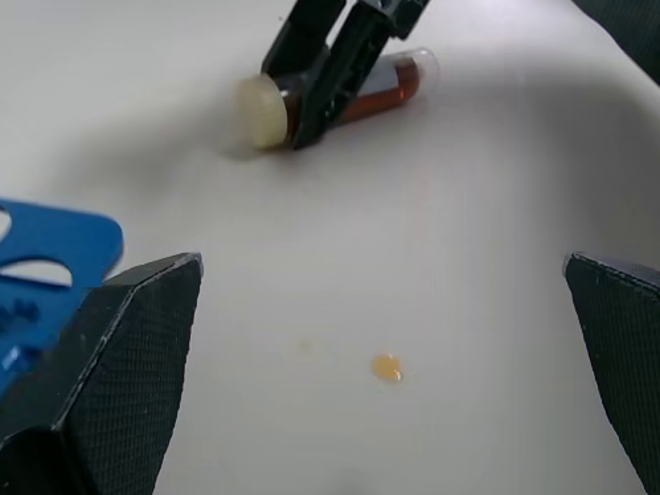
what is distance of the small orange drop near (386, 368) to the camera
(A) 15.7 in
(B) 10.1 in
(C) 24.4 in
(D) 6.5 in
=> (D) 6.5 in
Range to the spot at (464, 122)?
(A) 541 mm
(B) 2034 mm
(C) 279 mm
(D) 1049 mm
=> (C) 279 mm
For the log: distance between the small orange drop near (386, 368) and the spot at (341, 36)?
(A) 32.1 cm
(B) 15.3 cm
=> (B) 15.3 cm
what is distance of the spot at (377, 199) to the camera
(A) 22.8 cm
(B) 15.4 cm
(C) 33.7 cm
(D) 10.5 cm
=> (A) 22.8 cm
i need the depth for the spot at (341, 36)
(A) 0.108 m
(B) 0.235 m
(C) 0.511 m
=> (B) 0.235 m
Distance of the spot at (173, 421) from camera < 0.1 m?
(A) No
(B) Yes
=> (B) Yes
